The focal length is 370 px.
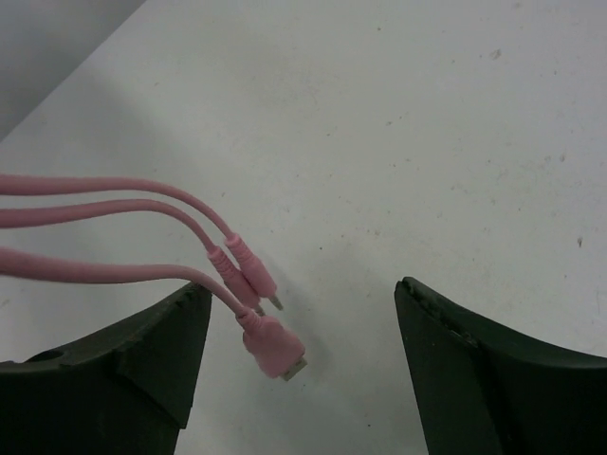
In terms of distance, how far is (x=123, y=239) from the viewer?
11.95 inches

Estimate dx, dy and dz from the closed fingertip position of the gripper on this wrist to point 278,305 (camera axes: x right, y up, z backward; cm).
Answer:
(-1.6, -2.2, -7.6)

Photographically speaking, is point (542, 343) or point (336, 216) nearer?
point (542, 343)

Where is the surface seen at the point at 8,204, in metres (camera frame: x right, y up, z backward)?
(-0.320, 0.028, -0.394)

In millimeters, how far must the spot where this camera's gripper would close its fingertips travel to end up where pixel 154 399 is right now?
70

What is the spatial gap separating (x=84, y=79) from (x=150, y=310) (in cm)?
47.5

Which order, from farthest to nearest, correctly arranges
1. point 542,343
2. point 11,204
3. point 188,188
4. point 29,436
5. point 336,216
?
1. point 11,204
2. point 188,188
3. point 336,216
4. point 542,343
5. point 29,436

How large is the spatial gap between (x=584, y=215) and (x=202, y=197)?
0.807 ft

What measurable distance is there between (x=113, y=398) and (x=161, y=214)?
245 mm

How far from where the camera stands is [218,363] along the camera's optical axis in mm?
223

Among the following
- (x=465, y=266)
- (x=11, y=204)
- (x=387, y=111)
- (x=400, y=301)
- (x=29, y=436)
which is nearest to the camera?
(x=29, y=436)

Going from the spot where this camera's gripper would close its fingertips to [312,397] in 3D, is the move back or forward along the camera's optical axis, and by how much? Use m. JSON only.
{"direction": "forward", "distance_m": 0.045}

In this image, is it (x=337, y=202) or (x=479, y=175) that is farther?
(x=337, y=202)

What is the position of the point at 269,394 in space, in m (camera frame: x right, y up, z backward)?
(-0.021, -0.090, -0.203)

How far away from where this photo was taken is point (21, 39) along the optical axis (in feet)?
1.679

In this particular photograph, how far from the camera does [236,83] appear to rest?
34.1 cm

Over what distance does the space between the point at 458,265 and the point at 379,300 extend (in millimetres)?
45

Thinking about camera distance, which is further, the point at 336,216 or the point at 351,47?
the point at 351,47

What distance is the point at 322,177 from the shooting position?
0.256 m

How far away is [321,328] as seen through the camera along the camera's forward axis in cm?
20.9

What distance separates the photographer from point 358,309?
206 mm

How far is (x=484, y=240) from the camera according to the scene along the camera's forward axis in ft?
0.646

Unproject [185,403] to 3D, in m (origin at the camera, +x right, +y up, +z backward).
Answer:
(-0.038, -0.054, -0.116)

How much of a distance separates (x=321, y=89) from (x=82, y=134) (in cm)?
28.1

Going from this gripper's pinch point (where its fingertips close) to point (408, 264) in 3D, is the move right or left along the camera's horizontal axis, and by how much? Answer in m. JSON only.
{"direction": "right", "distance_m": 0.057}

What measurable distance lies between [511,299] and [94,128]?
42.3 centimetres

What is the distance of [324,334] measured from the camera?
0.207 meters
